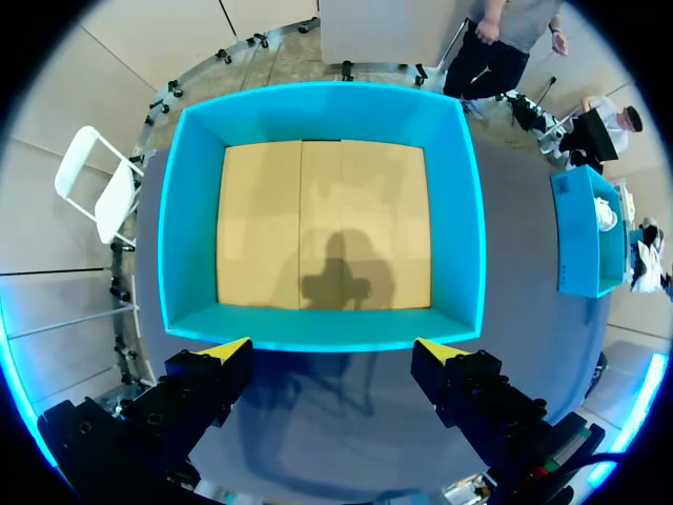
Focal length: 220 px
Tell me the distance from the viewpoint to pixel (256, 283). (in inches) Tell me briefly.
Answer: The distance between the lens and pixel (256, 283) is 13.3 inches.
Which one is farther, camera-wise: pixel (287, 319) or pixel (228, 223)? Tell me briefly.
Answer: Given pixel (287, 319) and pixel (228, 223), the farther one from the lens is pixel (228, 223).
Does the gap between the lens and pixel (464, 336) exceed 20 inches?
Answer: no
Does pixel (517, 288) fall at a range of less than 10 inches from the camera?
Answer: no
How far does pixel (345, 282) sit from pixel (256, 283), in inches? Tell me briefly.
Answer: Taking depth into account, pixel (256, 283) and pixel (345, 282) are 5.6 inches apart.
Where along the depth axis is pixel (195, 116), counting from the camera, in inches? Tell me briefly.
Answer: Along the camera's viewing axis, pixel (195, 116) is 8.7 inches out.
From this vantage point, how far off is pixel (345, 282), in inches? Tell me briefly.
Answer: The distance from the camera to pixel (345, 282) is 13.3 inches.
